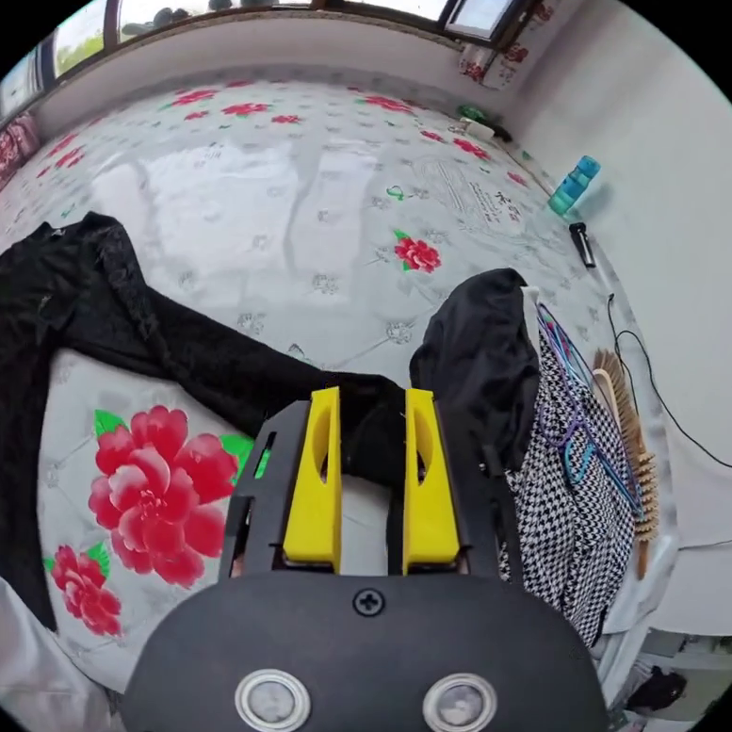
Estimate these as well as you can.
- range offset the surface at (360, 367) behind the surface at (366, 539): 6.5 cm
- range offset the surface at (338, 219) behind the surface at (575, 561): 16.9 cm
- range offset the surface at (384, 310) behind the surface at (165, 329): 8.2 cm
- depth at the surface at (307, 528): 5.9 cm
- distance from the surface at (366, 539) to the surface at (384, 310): 25.7 cm
